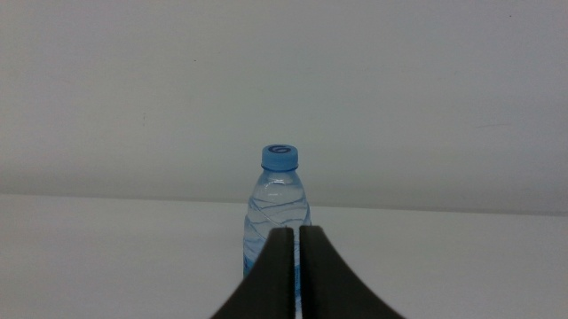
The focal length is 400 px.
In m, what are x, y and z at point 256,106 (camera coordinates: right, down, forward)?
(-0.033, -0.083, 0.601)

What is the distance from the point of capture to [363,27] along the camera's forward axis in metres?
0.555

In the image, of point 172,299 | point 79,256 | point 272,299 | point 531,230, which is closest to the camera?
point 272,299

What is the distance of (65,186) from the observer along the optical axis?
66.5 cm

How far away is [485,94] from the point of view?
1.911ft

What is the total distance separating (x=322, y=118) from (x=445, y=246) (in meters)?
0.244

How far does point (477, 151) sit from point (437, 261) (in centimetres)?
22.5

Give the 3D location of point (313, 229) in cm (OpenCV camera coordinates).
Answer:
(1.0, 1.9, 11.0)

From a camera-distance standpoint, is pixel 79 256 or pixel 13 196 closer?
pixel 79 256

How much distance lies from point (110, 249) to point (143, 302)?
114 millimetres

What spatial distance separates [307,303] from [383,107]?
0.532 meters

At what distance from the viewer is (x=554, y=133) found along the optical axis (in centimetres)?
59.9

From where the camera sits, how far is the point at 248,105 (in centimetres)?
60.1

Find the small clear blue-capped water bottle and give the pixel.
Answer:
(277, 204)

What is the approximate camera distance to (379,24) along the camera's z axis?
552 millimetres

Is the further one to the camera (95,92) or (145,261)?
(95,92)

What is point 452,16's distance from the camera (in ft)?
1.788

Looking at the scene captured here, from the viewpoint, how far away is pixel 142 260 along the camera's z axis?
0.462 metres
